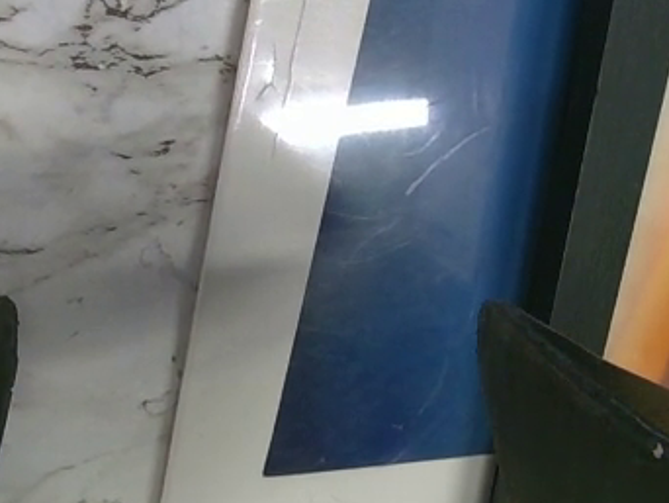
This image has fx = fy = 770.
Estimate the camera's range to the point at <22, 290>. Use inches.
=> Approximately 5.8in.
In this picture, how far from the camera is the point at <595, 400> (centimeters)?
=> Roughly 9.8cm.
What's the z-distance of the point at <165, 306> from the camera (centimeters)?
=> 16.3cm or so.
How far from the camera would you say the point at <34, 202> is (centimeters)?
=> 14.2cm, roughly.
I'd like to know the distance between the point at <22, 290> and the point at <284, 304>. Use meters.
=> Estimated: 0.057m.
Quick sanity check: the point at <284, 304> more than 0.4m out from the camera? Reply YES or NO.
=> NO.
